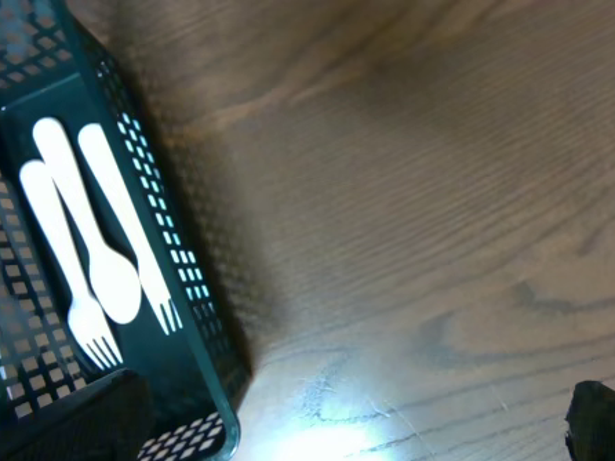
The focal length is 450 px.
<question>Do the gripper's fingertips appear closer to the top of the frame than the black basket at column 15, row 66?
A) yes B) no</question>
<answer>B</answer>
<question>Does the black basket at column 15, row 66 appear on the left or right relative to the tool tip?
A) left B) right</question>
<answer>A</answer>
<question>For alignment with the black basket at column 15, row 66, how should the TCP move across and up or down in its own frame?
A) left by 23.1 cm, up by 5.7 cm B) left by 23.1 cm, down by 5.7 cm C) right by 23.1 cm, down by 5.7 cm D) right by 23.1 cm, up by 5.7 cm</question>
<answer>A</answer>
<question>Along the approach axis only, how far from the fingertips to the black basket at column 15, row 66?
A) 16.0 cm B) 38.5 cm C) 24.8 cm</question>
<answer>C</answer>
